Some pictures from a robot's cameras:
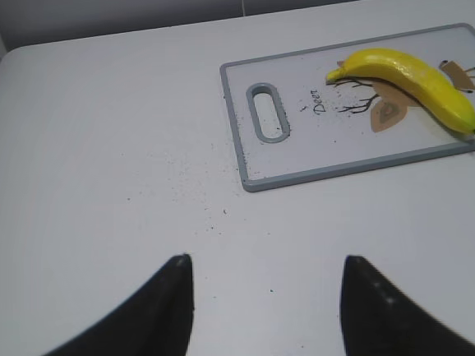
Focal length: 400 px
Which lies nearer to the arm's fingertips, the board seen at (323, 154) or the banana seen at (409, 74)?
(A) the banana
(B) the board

B

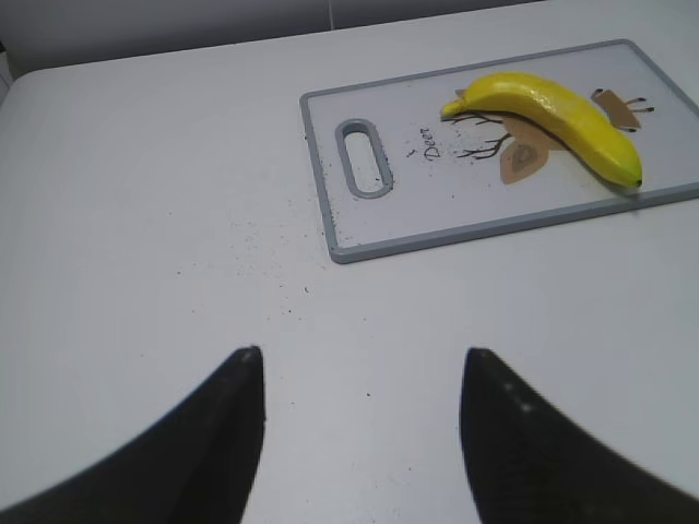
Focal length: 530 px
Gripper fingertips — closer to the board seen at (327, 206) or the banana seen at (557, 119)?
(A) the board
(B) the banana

A

